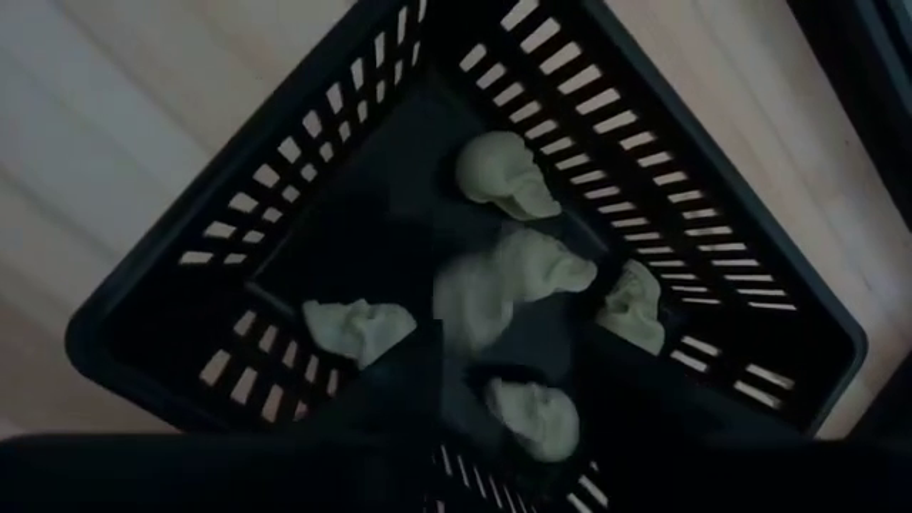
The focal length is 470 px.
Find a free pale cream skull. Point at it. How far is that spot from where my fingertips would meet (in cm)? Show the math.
Where the fingertips would meet: at (503, 339), depth ≈ 10.9 cm
Free pale cream skull: at (499, 173), depth ≈ 13.0 cm
Forward = object depth − fingertip depth = 13.0 − 10.9 = 2.1 cm
Right of the fingertips ≈ 0.1 cm
Down from the fingertips ≈ -4.3 cm
Total distance = √(forward² + right² + down²) = √(2.1² + 0.1² + (-4.3)²) = 4.8 cm
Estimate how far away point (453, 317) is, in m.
0.139
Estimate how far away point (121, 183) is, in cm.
11.9
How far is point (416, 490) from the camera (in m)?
0.078
